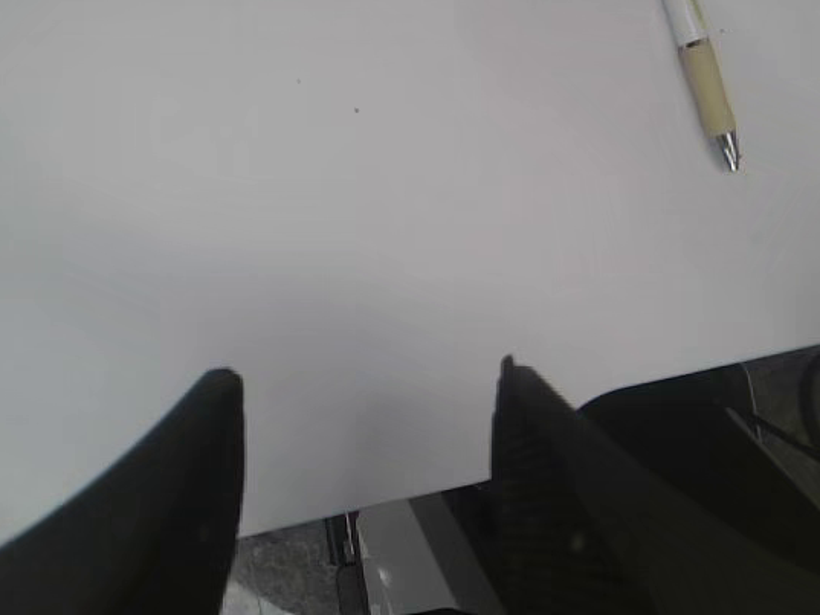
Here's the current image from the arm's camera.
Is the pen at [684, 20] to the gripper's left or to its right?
Right.
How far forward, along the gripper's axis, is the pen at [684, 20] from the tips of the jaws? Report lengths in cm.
About 21.6 cm.
